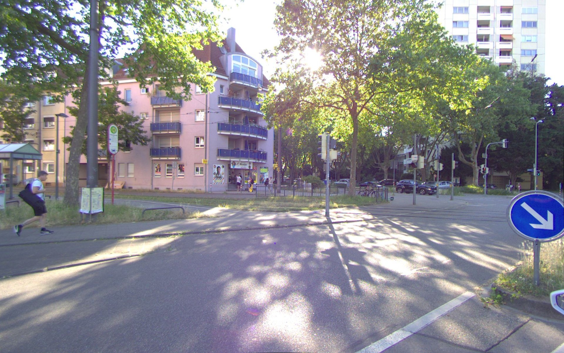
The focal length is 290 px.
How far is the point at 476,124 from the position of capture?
34.2m

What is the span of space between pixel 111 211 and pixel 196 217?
3.52 meters

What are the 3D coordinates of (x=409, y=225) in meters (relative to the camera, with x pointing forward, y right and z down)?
(9.74, 4.21, 1.52)

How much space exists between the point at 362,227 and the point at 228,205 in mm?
8076

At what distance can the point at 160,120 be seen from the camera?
31463mm

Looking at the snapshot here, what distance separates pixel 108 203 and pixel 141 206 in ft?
4.67

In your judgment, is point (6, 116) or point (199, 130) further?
point (6, 116)

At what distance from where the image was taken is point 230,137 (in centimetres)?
3430

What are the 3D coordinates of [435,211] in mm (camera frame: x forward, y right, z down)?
(14128, 7402, 1548)

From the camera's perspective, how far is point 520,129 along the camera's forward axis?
45.7 m

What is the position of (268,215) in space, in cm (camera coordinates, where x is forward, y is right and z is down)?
(1169, -63, 144)

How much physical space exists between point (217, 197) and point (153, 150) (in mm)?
14975

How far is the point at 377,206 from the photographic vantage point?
51.4 feet

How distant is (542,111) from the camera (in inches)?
1872

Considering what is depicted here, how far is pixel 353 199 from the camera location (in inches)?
753

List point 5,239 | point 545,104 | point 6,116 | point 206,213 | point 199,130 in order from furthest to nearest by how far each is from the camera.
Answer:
point 545,104 > point 6,116 > point 199,130 > point 206,213 > point 5,239

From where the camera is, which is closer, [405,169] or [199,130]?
[199,130]

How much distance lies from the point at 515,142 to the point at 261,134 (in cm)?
4049

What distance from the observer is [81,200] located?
10156 millimetres

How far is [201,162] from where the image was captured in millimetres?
30714

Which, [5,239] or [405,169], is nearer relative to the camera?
[5,239]

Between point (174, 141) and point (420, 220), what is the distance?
92.2ft

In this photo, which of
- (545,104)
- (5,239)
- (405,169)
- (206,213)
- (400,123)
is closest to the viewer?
(5,239)
